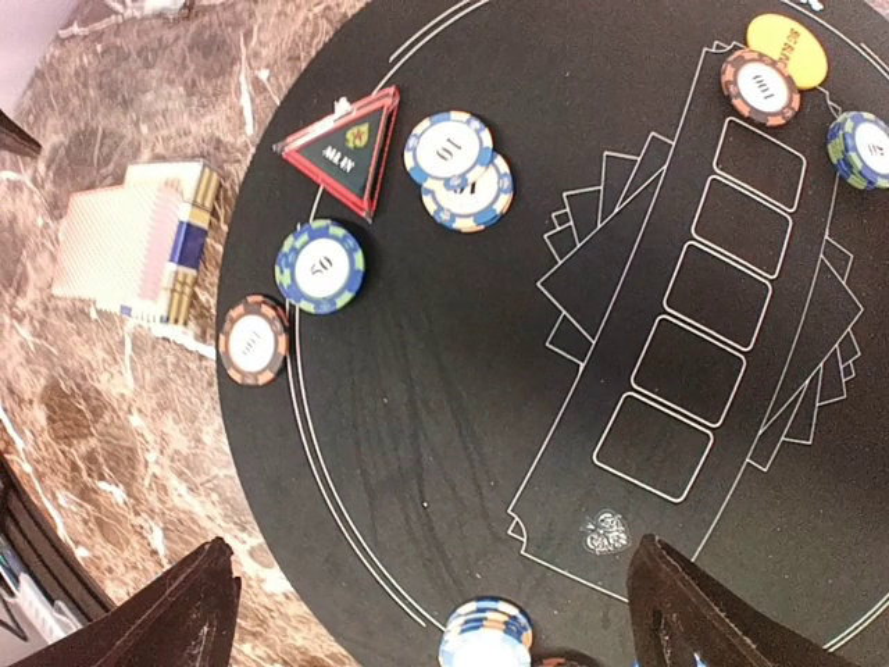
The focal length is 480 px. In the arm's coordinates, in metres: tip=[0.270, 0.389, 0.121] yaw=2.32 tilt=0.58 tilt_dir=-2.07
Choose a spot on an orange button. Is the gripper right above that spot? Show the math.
Orange button: at (786, 39)
Going straight down, the gripper lands at: (484, 481)
Error right in the image ~ 0.176 m
Error up in the image ~ 0.214 m
Image right, in the arm's axes = (cos(yaw), sin(yaw)) = (cos(2.32), sin(2.32)) = (-0.681, 0.732)
Image up, in the arm's axes = (-sin(yaw), cos(yaw)) = (-0.732, -0.681)
Move = error right * image right + error up * image up = 0.176 * (-0.681, 0.732) + 0.214 * (-0.732, -0.681) = (-0.277, -0.017) m
Target = tip + move = (0.270, 0.389) + (-0.277, -0.017) = (-0.007, 0.372) m
Length of the move = sqrt((-0.277)**2 + (-0.017)**2) = 0.278 m
Lined up (within 0.02 m)? 0.278 >= 0.02, so no
